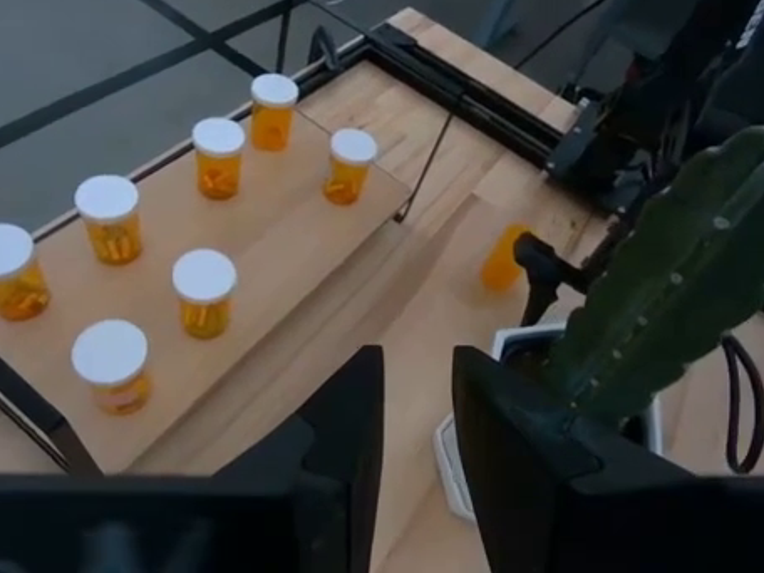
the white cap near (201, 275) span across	4.3 cm
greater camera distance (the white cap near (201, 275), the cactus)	The white cap
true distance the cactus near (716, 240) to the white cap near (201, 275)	31.8 cm
